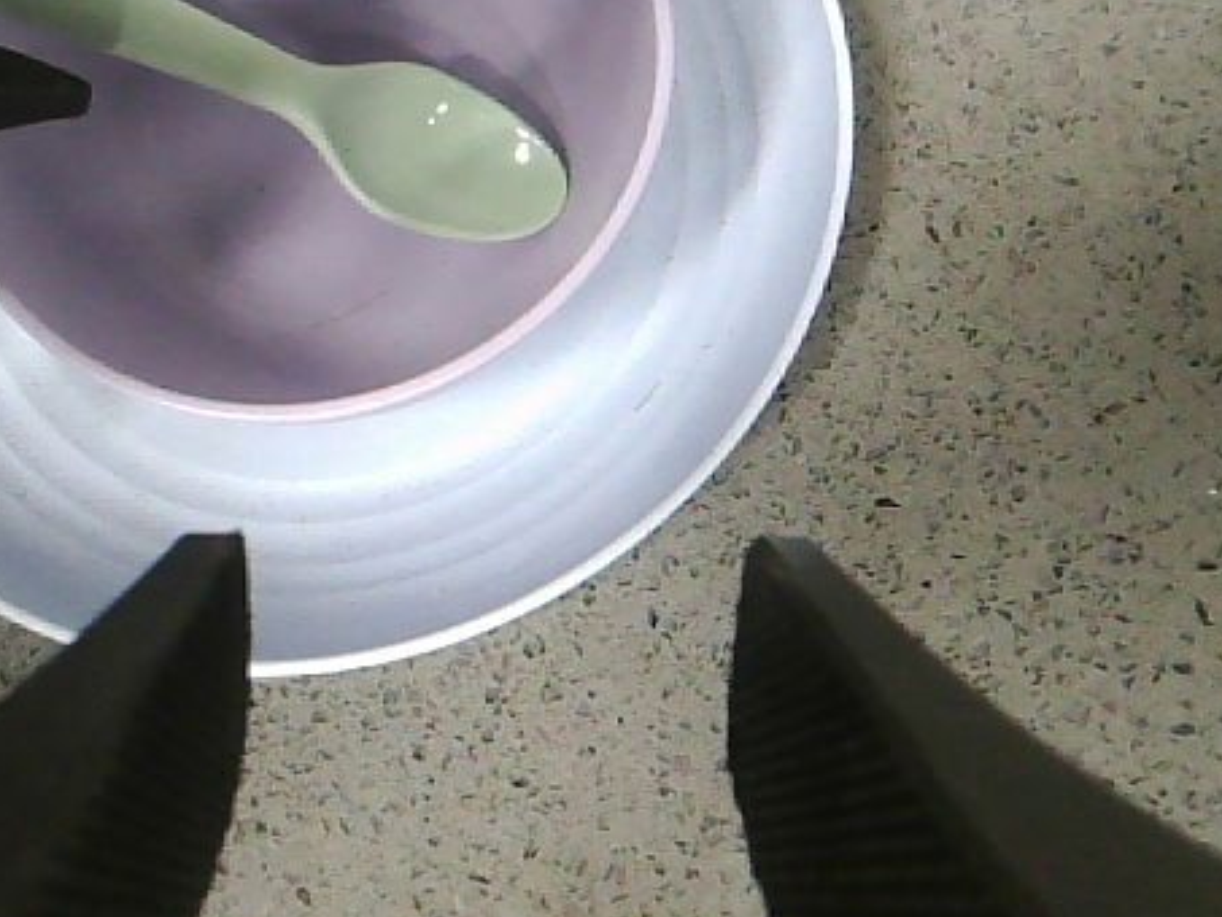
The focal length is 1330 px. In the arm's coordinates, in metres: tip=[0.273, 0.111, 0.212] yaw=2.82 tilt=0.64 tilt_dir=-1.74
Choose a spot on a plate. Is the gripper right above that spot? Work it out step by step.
Plate: pixel (414, 524)
Going straight down, the gripper lands at: (567, 648)
Gap right in the image ~ -0.028 m
Gap up in the image ~ 0.022 m
Image right, in the arm's axes = (cos(yaw), sin(yaw)) = (cos(2.82), sin(2.82)) = (-0.949, 0.316)
Image up, in the arm's axes = (-sin(yaw), cos(yaw)) = (-0.316, -0.949)
Move = gap right * image right + gap up * image up = -0.028 * (-0.949, 0.316) + 0.022 * (-0.316, -0.949) = (0.020, -0.030) m
New position = tip + move = (0.273, 0.111) + (0.020, -0.030) = (0.293, 0.081) m
Distance to move = sqrt(0.020**2 + (-0.030)**2) = 0.036 m
Lined up (within 0.02 m)? 0.036 >= 0.02, so no
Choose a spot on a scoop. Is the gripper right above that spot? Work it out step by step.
Scoop: pixel (427, 152)
Going straight down, the gripper lands at: (567, 648)
Gap right in the image ~ -0.029 m
Gap up in the image ~ 0.096 m
Image right, in the arm's axes = (cos(yaw), sin(yaw)) = (cos(2.82), sin(2.82)) = (-0.949, 0.316)
Image up, in the arm's axes = (-sin(yaw), cos(yaw)) = (-0.316, -0.949)
Move = gap right * image right + gap up * image up = -0.029 * (-0.949, 0.316) + 0.096 * (-0.316, -0.949) = (-0.003, -0.100) m
New position = tip + move = (0.273, 0.111) + (-0.003, -0.100) = (0.270, 0.011) m
Distance to move = sqrt((-0.003)**2 + (-0.100)**2) = 0.100 m
Lined up (within 0.02 m)? 0.100 >= 0.02, so no
